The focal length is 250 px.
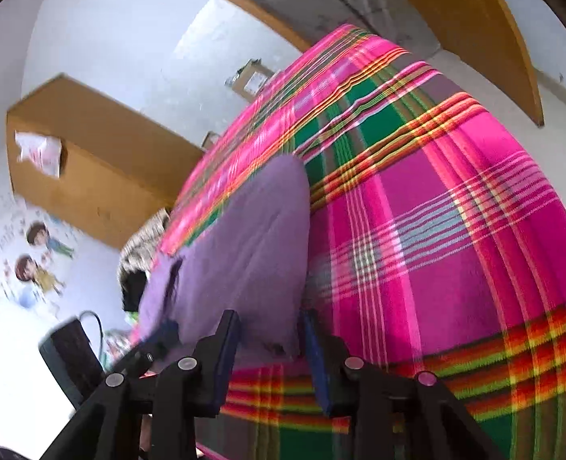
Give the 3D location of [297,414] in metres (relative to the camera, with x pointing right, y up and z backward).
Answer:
(0.009, -0.096, -0.103)

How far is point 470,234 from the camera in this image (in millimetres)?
86

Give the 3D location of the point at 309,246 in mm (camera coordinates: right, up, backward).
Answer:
(18, -11, -169)

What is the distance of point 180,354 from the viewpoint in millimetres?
219

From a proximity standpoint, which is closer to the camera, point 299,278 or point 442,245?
point 442,245

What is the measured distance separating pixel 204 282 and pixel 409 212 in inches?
7.35

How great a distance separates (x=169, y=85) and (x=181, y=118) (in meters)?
0.255

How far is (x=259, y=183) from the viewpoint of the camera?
0.658 feet

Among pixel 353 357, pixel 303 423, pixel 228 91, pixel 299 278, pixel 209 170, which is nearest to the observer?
pixel 353 357

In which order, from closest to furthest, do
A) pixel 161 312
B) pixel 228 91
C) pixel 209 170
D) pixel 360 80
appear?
1. pixel 360 80
2. pixel 161 312
3. pixel 209 170
4. pixel 228 91

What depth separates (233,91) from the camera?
4.305ft

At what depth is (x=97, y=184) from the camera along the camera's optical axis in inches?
43.89

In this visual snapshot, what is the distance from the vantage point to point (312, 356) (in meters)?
0.089

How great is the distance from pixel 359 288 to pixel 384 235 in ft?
0.102

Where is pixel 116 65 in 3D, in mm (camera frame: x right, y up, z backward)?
(-1050, 1114, -1065)

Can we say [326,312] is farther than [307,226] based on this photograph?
No

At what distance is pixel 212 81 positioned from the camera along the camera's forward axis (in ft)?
4.119

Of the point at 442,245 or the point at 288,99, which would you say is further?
the point at 288,99

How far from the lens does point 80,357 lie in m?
0.176

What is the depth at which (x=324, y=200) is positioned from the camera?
0.181m

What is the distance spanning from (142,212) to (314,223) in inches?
56.04

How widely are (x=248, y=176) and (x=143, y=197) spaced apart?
1.143 metres

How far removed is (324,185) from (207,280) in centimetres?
13.5
